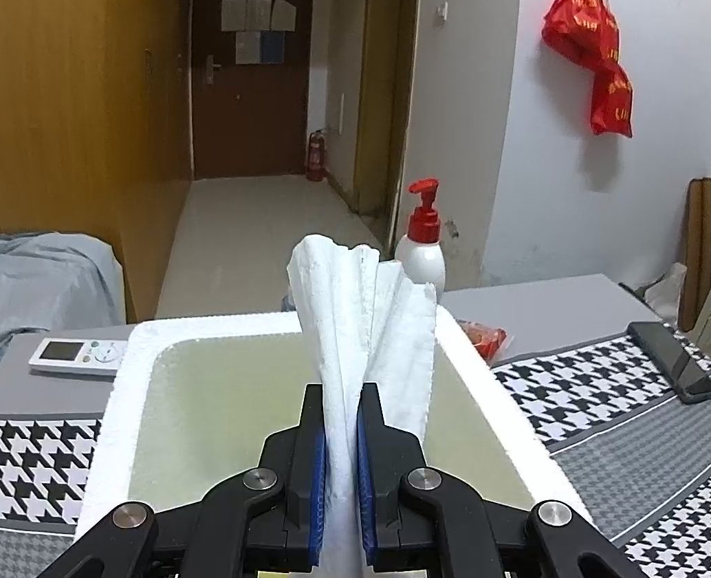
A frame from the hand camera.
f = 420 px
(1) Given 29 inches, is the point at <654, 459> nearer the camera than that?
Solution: yep
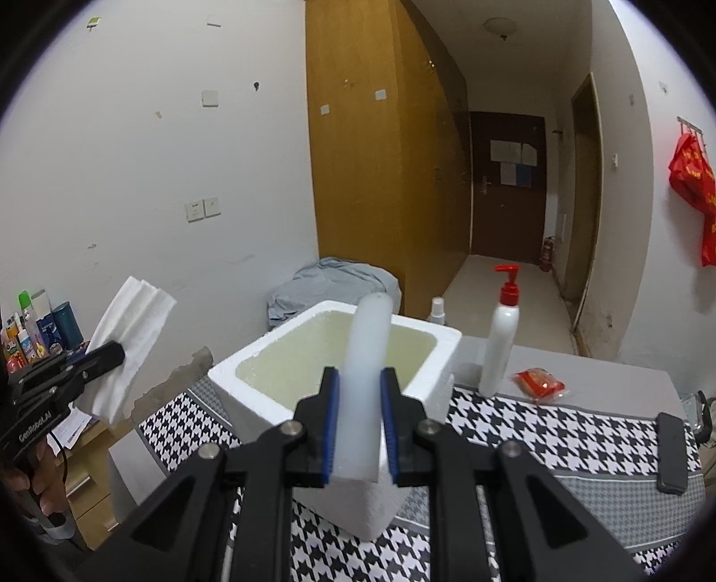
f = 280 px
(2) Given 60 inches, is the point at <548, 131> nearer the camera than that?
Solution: nope
